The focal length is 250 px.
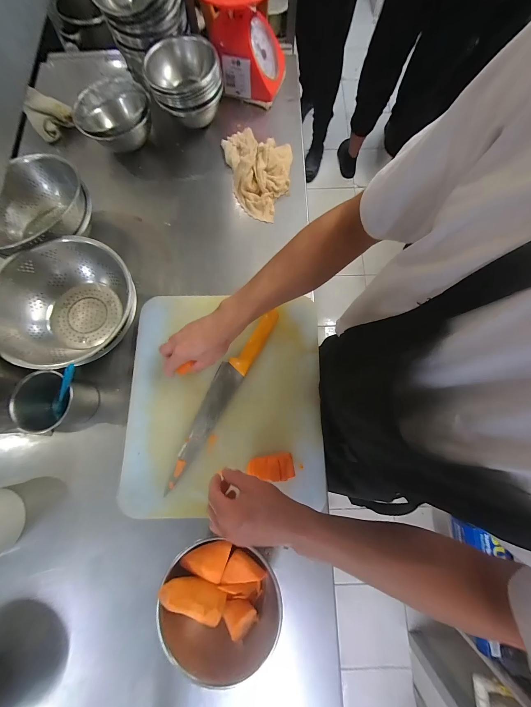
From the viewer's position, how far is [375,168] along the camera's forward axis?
160.0 centimetres

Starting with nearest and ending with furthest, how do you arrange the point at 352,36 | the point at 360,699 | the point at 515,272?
the point at 515,272 → the point at 360,699 → the point at 352,36

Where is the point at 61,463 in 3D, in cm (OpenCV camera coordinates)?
(-38.9, 21.1, 48.5)

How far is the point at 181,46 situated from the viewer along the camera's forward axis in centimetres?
52.6

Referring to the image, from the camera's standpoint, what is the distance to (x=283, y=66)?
0.657 meters

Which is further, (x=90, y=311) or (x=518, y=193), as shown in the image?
(x=90, y=311)

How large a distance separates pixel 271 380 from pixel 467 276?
0.318m

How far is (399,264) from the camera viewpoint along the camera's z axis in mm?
256

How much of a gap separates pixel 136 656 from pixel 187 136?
3.319 ft

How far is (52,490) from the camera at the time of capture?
471 mm

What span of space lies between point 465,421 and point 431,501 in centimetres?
11.1

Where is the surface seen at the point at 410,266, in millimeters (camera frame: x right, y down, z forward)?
(136, -82, 239)

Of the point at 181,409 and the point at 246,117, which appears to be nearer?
the point at 181,409

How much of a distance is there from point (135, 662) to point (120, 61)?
52.60 inches

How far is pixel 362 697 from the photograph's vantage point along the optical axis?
3.698ft

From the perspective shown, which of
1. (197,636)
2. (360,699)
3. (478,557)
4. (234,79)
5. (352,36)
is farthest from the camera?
(352,36)

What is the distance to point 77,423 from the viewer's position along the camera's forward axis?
1.533 ft

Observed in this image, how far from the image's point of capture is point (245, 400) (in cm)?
44.1

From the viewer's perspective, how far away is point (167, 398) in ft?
1.597

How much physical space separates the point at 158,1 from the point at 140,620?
1.132 m

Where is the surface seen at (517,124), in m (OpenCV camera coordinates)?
(0.158, -0.144, 0.159)

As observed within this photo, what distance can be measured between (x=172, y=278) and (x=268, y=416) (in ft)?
1.324

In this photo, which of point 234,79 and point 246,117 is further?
point 246,117
